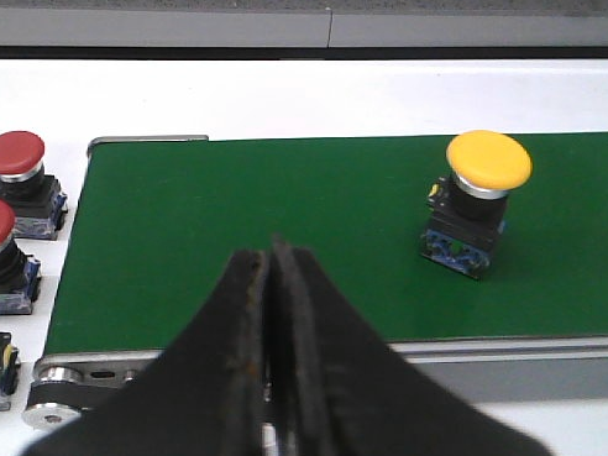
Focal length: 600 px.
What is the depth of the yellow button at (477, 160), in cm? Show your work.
True size ≈ 3.9 cm
Opposite edges: (447, 160), (530, 160)
Size in the image = 530 - 447 = 83 px
Distance = focal length × true size / size in the image = 600 × 3.9 / 83 = 28.2 cm
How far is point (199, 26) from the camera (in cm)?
56.9
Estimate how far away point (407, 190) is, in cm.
37.4
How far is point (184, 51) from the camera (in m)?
0.592
